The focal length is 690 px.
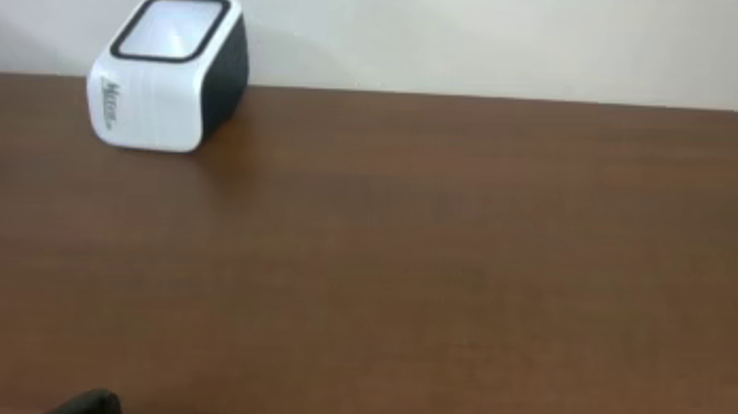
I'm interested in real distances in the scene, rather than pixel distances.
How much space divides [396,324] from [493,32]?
0.325 meters

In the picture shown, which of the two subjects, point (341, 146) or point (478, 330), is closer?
point (478, 330)

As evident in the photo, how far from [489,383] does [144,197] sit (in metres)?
0.276

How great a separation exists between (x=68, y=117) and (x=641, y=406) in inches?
19.72

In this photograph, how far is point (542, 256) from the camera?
0.407 meters

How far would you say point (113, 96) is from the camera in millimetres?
528

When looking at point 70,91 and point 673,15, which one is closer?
point 673,15

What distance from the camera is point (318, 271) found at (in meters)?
0.406

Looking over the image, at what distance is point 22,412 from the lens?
32.8cm

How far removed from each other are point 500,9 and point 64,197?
1.200 feet

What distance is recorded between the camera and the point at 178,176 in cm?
50.8

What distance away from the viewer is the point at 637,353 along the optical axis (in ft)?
1.097

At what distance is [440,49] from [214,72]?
0.198 m

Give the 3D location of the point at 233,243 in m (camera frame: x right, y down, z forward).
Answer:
(-0.080, 0.022, 0.433)

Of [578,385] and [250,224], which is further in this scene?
[250,224]

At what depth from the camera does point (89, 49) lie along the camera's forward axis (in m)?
0.674

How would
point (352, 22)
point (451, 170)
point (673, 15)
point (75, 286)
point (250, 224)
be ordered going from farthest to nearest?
point (352, 22) → point (673, 15) → point (451, 170) → point (250, 224) → point (75, 286)

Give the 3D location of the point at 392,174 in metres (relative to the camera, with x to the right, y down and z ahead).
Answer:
(0.019, -0.024, 0.501)

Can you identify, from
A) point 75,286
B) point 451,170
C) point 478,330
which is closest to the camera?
point 478,330

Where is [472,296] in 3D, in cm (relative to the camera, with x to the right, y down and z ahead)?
(5.9, 5.0, 38.0)

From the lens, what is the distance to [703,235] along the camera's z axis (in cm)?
41.9

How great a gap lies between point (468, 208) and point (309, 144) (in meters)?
0.150

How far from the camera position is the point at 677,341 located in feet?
1.115
